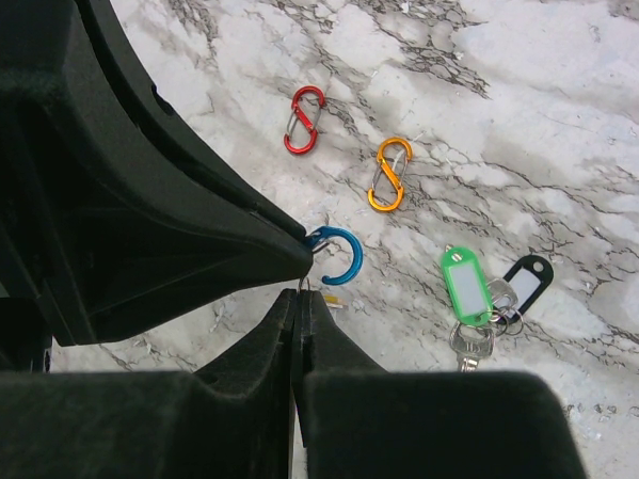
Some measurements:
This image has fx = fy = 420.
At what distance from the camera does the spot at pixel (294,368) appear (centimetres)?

The depth is 8.0 cm.

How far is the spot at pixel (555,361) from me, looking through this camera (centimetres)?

It's roughly 24.0 cm from the lens.

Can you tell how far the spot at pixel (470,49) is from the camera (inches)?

Somewhere near 11.4 in.

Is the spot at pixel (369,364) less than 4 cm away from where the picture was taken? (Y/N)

N

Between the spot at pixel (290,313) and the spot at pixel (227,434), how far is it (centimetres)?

approx 7.2 cm

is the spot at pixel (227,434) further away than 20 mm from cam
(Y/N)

Y

